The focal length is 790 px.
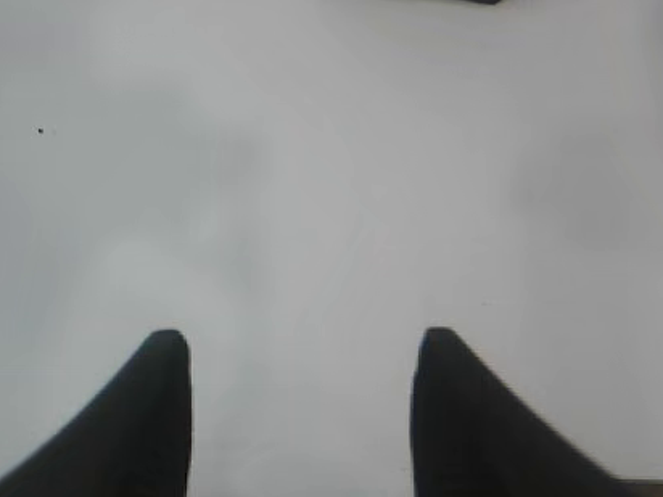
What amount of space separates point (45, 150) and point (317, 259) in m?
0.111

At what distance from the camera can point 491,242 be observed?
307 millimetres

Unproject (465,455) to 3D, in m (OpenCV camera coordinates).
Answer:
(0.015, 0.023, 0.093)

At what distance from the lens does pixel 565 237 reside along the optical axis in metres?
0.313

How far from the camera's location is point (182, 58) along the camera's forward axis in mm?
315

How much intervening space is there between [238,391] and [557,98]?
0.180 metres

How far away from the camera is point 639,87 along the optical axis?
1.128 feet

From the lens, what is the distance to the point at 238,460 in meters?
0.266

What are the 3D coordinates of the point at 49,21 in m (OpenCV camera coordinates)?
(-0.116, -0.093, 0.312)

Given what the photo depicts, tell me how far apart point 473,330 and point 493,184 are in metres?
0.061

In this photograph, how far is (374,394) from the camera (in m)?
0.280

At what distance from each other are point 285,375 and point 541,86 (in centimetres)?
16.5

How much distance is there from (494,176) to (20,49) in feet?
0.645

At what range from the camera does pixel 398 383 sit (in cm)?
28.3

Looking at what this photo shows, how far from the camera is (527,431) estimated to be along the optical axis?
3.59 inches

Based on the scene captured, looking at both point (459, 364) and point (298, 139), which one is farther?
point (298, 139)

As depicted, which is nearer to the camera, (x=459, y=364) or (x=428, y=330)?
(x=459, y=364)

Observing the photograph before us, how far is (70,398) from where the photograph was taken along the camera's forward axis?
0.865 ft

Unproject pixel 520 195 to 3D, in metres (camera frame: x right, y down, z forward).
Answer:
(0.075, -0.021, 0.316)

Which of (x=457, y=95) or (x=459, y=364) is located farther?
(x=457, y=95)
